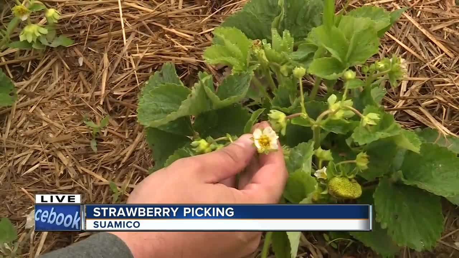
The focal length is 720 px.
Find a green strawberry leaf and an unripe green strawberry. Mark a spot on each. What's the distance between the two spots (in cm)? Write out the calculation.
Green strawberry leaf: at (171, 103), depth ≈ 61.3 cm
Unripe green strawberry: at (344, 188), depth ≈ 54.6 cm
Offset in the image plane ≈ 15.3 cm
Depth offset = 61.3 - 54.6 = 6.7 cm
Total distance = sqrt(offset in the image plane^2 + depth offset^2) = sqrt(15.3^2 + 6.7^2) = 16.7 cm
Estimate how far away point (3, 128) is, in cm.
72.4
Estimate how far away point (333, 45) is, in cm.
58.0
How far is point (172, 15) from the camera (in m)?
0.74
